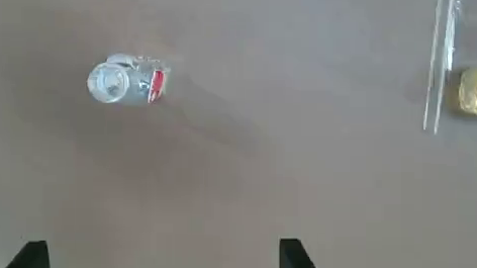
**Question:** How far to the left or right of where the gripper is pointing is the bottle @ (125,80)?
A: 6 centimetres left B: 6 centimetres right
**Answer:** A

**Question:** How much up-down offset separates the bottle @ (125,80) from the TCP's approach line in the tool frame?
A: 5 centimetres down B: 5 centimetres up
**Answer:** B

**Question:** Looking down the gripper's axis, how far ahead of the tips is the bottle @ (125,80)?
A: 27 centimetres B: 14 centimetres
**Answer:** A

